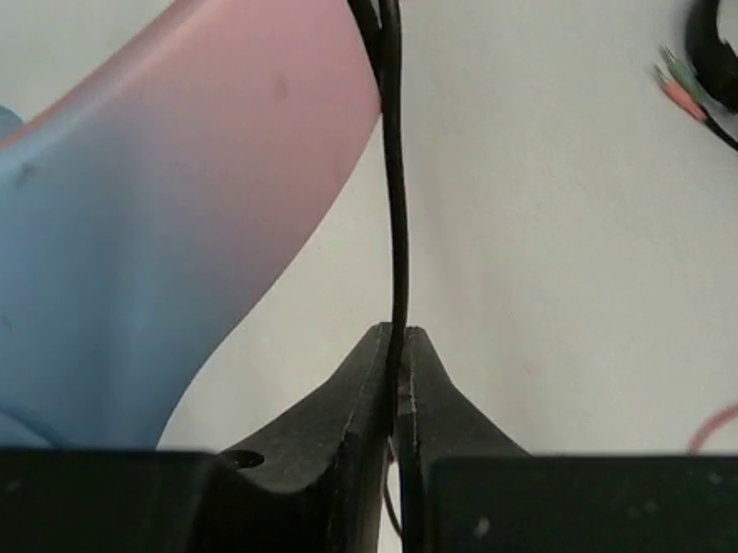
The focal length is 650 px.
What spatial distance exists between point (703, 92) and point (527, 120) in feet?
0.42

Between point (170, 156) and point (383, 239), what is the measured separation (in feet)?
0.97

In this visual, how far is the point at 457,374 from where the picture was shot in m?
0.34

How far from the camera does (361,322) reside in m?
0.34

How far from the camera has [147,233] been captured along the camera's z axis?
0.06m

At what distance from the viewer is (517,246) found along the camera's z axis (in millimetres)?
370

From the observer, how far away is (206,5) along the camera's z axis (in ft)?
0.20

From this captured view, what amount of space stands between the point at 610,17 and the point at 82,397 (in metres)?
0.44

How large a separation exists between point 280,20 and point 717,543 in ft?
0.20

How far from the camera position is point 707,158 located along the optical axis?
404 mm

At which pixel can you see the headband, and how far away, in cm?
[208, 95], 6.4 cm

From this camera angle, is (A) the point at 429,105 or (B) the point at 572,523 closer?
(B) the point at 572,523

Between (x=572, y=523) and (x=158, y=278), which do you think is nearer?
(x=572, y=523)

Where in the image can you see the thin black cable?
[396,195]

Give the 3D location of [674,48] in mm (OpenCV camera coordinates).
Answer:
(207, -155, 423)

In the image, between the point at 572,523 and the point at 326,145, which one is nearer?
the point at 572,523

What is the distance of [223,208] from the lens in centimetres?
6.9

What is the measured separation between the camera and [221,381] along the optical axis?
328 millimetres

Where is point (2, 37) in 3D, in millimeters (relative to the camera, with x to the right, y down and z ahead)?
(-193, -127, 358)
